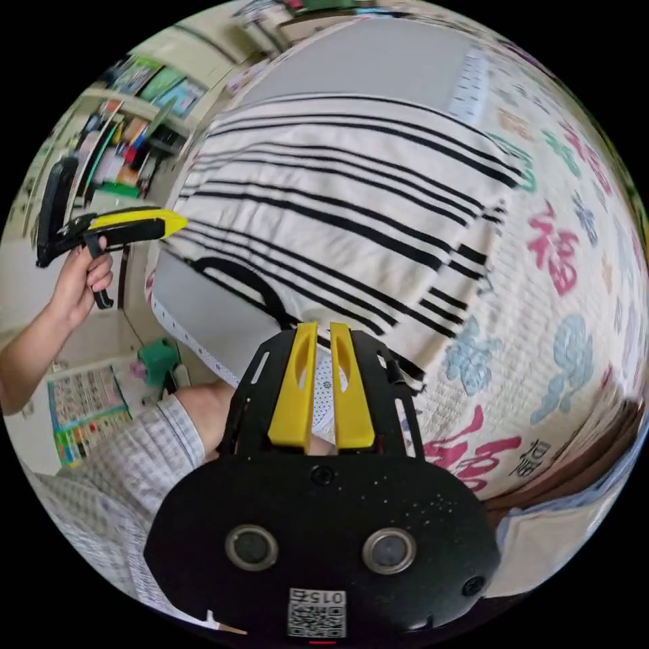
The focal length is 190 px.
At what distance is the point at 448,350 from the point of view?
0.178 metres

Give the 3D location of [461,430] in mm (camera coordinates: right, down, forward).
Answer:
(165, 122, 178)

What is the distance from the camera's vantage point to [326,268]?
191 millimetres

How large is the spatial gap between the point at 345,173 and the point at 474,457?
0.388 m

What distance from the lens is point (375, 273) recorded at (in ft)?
0.588

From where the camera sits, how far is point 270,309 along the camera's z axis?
0.214 m

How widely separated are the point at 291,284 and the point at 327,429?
181 mm

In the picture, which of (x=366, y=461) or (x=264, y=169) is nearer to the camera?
(x=366, y=461)

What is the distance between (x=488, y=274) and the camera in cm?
15.0

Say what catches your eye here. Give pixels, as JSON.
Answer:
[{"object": "patterned cover", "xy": [568, 284]}]

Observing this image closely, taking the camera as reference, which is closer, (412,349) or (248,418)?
(248,418)

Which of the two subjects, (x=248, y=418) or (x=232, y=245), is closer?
(x=248, y=418)

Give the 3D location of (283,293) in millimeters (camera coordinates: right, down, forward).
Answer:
(-48, -41, 208)

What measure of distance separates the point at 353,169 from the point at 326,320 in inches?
6.76

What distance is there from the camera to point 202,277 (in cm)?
24.2

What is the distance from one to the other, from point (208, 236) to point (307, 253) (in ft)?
0.555

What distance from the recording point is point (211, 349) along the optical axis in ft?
0.831

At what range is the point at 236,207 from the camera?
0.695 ft
